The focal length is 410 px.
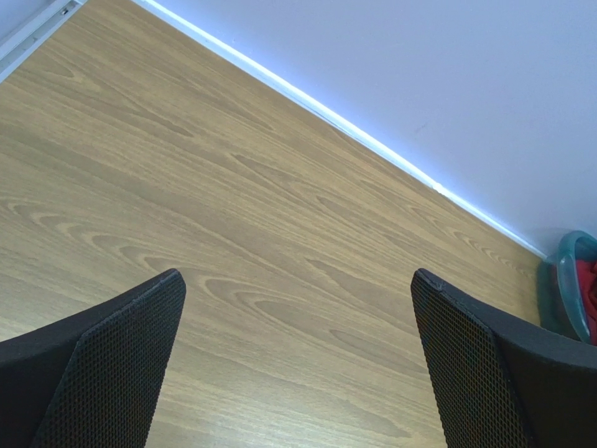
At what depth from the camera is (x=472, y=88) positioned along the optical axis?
21.61 inches

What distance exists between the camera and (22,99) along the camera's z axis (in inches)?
15.97

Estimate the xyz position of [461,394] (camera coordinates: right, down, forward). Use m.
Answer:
(0.041, 0.043, 0.099)

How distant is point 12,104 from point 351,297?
0.413 meters

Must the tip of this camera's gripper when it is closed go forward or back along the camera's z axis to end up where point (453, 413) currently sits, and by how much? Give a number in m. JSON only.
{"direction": "back", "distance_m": 0.043}

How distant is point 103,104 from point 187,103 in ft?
0.313

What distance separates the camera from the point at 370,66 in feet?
1.834

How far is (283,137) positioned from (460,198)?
1.142ft

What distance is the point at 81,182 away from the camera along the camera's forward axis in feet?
1.306

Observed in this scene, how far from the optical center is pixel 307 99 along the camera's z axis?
612mm

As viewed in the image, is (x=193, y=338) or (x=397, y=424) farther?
(x=397, y=424)

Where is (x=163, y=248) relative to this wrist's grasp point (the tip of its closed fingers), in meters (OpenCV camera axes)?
(-0.135, 0.004, 0.260)

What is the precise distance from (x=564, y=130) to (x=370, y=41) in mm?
308

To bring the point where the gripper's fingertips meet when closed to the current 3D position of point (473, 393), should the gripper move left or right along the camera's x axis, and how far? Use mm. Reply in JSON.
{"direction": "right", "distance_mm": 41}

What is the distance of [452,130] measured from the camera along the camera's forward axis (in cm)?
61.1

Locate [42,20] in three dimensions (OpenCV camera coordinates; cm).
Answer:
(-28.3, -22.5, 45.6)

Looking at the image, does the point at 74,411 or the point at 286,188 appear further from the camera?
the point at 286,188

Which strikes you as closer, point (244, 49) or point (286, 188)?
point (286, 188)

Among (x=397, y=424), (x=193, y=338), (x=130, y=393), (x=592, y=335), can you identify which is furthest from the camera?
(x=592, y=335)

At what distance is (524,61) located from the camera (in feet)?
1.652

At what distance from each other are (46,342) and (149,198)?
1.184 ft

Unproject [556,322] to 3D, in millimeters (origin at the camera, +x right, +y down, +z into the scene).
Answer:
(426, 163, 645)

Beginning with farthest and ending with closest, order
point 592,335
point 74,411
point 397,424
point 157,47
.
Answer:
1. point 592,335
2. point 157,47
3. point 397,424
4. point 74,411

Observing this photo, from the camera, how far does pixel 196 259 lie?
1.382ft

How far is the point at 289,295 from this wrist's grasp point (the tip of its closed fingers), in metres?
0.313

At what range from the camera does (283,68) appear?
59.3cm

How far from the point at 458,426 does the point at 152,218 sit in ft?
1.221
